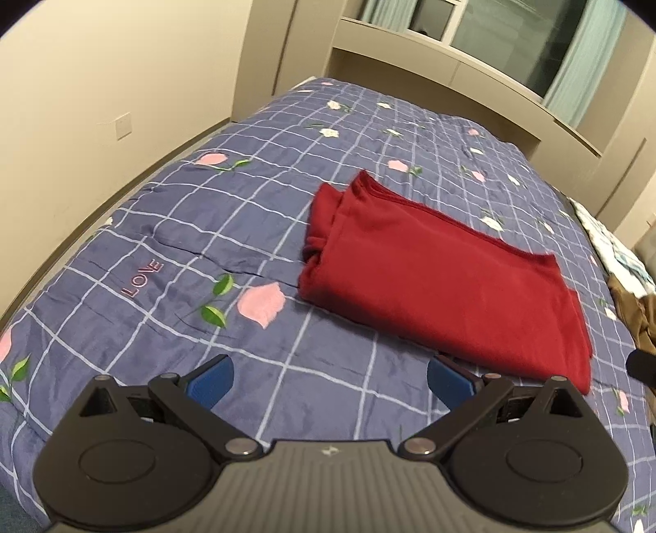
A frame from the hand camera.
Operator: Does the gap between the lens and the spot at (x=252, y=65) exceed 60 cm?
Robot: Yes.
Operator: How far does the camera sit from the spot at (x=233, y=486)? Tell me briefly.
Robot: Approximately 4.7 cm.
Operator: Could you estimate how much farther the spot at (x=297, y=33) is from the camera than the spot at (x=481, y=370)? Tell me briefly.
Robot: Estimated 98.5 cm.
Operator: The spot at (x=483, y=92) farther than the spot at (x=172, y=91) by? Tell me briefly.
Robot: By about 25.0 cm.
